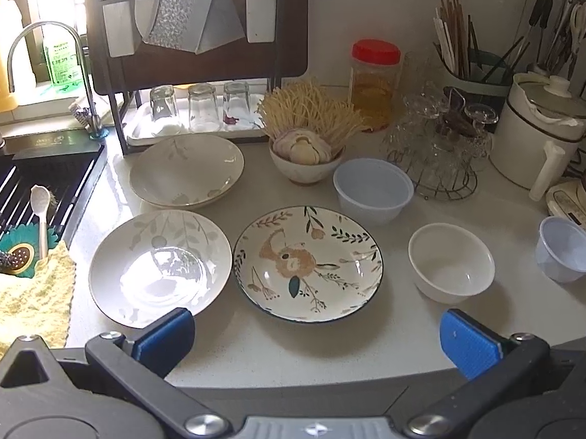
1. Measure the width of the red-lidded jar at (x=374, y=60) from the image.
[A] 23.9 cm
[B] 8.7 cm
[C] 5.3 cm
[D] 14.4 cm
[B]
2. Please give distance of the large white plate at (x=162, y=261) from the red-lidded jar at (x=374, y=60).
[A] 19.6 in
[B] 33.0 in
[A]
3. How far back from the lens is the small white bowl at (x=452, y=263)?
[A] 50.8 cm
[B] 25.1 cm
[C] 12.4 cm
[A]
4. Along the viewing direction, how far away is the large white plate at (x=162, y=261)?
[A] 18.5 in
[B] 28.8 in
[A]
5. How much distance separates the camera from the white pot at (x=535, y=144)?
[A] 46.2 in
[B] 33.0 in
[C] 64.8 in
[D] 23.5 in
[D]
